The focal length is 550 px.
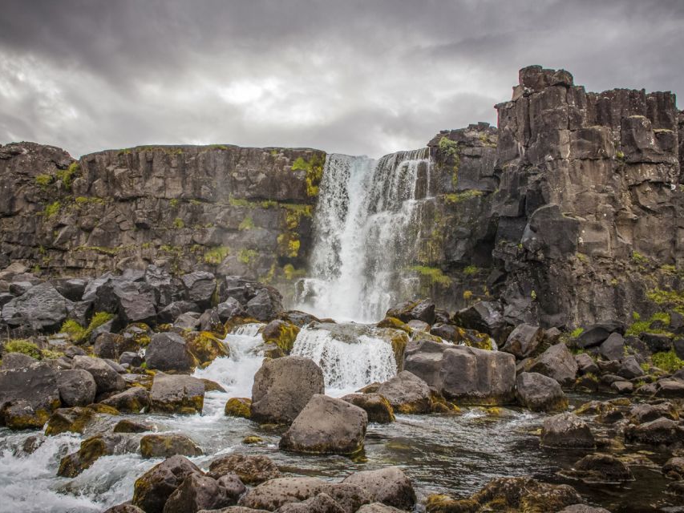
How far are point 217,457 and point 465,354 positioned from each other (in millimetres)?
9898

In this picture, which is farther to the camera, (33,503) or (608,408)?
(608,408)

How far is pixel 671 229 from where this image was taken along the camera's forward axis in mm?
30541

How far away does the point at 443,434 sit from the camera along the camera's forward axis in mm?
13078

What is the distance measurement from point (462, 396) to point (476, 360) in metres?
1.25

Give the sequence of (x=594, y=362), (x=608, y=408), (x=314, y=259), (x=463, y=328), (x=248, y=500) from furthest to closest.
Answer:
(x=314, y=259)
(x=463, y=328)
(x=594, y=362)
(x=608, y=408)
(x=248, y=500)

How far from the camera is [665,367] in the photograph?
79.5ft

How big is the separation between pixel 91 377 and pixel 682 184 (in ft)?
116

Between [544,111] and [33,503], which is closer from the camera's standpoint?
[33,503]

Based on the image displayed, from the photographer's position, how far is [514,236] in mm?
31876

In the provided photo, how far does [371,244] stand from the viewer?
39.3m

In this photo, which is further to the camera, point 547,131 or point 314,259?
point 314,259

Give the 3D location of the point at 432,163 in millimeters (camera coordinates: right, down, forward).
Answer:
(6363, -6569, 38780)

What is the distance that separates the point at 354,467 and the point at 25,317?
61.2 feet

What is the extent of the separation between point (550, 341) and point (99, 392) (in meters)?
19.4

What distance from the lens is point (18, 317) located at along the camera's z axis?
73.7ft

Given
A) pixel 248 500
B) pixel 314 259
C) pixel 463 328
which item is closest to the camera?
pixel 248 500

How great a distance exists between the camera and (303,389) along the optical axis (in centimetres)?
1366

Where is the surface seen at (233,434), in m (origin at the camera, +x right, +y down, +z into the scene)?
(-2.43, 3.98, 12.28)

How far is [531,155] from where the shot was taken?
3117 cm

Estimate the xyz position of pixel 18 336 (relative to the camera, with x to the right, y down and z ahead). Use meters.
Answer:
(-12.62, 3.11, 21.18)

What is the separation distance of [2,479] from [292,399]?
637cm

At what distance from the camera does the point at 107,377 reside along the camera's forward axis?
563 inches
